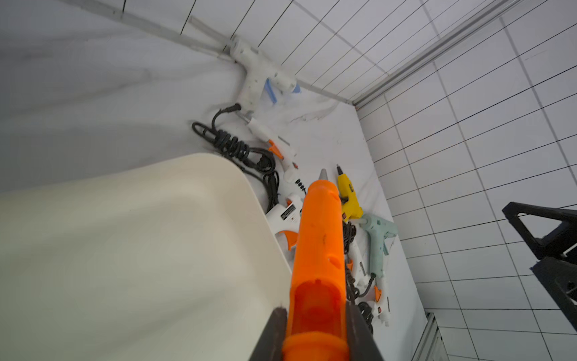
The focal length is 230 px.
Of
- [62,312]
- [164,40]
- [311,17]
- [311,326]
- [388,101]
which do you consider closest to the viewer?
[311,326]

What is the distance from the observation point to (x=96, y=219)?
0.817ft

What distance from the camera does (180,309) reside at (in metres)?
0.27

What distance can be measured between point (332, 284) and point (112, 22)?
0.42m

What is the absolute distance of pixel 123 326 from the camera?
233 millimetres

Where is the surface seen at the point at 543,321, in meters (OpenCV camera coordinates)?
(0.634, 0.329, 0.487)

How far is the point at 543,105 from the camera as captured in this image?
0.48 meters

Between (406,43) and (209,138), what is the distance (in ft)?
1.87

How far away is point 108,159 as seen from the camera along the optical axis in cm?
27.5

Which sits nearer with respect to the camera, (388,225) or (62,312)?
(62,312)

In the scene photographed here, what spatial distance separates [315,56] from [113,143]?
0.44 metres

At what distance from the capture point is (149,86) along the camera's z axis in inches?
13.23

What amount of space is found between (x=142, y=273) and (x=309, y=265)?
24.2cm

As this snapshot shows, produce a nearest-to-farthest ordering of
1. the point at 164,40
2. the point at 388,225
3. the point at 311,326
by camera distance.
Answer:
the point at 311,326 → the point at 164,40 → the point at 388,225

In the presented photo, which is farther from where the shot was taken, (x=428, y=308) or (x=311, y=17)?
(x=428, y=308)

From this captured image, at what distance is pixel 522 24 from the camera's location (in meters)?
0.51

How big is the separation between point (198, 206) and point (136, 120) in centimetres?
12.5

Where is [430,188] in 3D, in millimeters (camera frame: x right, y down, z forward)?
(444, 25, 660)

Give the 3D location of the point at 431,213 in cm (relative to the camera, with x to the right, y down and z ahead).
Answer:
(44.9, 9.7, 66.0)

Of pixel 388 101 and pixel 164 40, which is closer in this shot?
pixel 164 40

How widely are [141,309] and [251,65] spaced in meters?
0.39

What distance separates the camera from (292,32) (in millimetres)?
456

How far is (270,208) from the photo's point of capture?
384 millimetres
